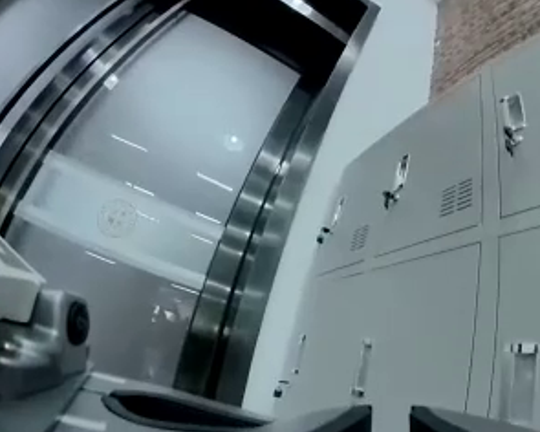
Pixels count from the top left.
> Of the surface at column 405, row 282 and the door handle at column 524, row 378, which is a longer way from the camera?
surface at column 405, row 282
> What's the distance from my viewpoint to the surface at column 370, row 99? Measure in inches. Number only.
49.1
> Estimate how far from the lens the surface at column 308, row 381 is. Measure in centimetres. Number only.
57.6
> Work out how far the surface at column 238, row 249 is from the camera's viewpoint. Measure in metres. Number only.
1.032
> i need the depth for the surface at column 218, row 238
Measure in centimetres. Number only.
103.4
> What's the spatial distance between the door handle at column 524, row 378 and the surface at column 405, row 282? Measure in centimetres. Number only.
26.1
